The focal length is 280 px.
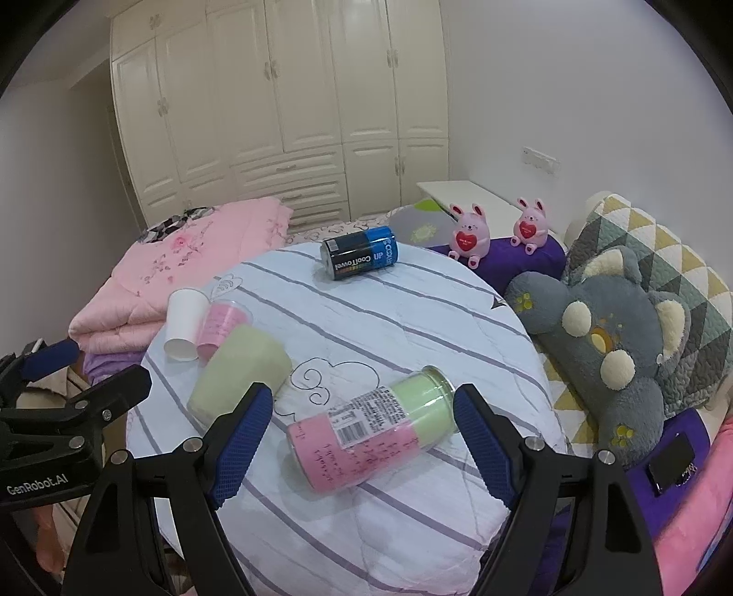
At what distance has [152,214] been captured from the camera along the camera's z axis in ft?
5.250

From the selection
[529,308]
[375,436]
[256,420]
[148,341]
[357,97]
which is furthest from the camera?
[357,97]

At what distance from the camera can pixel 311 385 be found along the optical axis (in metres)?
0.294

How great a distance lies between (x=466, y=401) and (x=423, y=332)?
241mm

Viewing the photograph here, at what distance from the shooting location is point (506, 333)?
324mm

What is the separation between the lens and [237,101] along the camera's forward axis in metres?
1.309

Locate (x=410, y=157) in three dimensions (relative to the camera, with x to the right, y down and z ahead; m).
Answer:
(0.355, -1.130, 1.797)

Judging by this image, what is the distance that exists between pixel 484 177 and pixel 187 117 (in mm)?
1988

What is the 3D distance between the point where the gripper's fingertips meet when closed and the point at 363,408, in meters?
0.079

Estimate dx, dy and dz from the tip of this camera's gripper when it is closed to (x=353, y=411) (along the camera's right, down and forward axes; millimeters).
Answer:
(-7, 35, 71)

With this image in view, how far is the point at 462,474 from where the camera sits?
0.205m

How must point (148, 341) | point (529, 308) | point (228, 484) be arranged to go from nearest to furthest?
point (228, 484) → point (529, 308) → point (148, 341)

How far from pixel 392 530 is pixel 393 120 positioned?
6.832ft

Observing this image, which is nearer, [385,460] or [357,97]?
[385,460]

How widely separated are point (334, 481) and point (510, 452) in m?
0.146

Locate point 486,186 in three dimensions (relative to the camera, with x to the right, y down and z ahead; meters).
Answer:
(0.765, -0.786, 1.485)

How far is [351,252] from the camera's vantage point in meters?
0.409

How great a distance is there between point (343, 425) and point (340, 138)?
1.919 metres

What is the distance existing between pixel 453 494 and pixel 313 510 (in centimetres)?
11.7

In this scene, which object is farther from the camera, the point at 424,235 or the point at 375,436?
the point at 424,235

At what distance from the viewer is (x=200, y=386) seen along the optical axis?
22.7 centimetres

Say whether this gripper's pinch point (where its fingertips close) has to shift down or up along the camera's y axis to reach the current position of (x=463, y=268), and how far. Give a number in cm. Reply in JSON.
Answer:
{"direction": "up", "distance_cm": 11.1}

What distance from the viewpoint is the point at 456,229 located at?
27.16 inches

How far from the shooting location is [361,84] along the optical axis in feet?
4.595

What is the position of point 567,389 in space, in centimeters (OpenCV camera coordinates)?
(53.2, 19.4, 57.0)

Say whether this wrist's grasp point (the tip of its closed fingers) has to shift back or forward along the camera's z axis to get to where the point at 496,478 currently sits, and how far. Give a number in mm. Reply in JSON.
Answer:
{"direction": "back", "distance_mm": 60}
